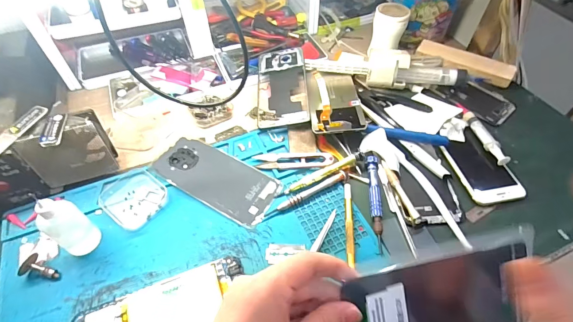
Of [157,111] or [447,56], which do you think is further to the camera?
[447,56]

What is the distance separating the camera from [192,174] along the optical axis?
408 mm

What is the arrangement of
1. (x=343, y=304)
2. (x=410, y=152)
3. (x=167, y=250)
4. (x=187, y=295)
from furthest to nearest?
1. (x=410, y=152)
2. (x=167, y=250)
3. (x=187, y=295)
4. (x=343, y=304)

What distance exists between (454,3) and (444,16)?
0.075 ft

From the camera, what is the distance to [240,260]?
13.40 inches

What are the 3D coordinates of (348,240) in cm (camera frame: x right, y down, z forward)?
(6.7, 8.6, 35.0)

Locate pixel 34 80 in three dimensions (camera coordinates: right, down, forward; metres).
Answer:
(-0.346, -0.110, 0.443)

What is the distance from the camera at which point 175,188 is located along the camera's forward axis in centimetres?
39.5

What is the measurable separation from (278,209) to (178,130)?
7.91 inches

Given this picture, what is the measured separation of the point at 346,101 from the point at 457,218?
0.693 feet

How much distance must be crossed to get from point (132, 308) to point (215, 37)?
455 millimetres

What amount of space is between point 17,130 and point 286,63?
1.158 feet

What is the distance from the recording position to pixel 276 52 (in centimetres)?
53.3

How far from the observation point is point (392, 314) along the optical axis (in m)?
0.242

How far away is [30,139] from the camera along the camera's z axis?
33.8 centimetres

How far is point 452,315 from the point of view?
0.329m

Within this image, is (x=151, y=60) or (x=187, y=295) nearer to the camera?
(x=187, y=295)

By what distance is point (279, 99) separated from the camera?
19.65 inches

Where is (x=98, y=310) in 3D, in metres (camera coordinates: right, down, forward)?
(-0.179, 0.142, 0.307)

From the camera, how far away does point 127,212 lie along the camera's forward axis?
374 millimetres

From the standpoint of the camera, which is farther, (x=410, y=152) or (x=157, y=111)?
(x=157, y=111)

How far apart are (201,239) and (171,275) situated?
46 mm

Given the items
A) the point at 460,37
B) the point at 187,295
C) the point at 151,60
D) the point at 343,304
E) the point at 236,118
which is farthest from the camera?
the point at 460,37
